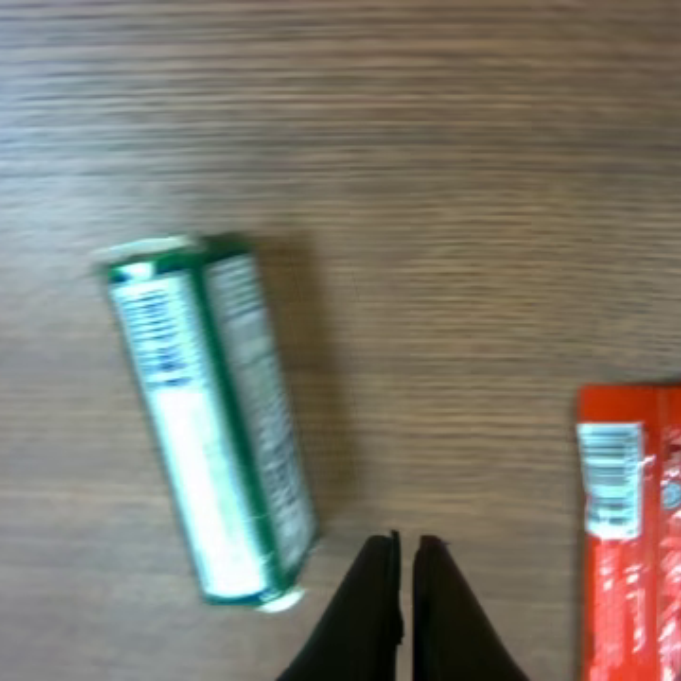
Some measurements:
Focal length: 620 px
### If this picture were projected onto a translucent screen, which side would the green stick pack seen at column 212, row 417 be on for someone watching from behind it: right or left?
right

### If a robot asked for the leftmost of the red stick seen at column 634, row 521 and the green stick pack seen at column 212, row 417 picked the red stick seen at column 634, row 521, did it make a mistake?
yes

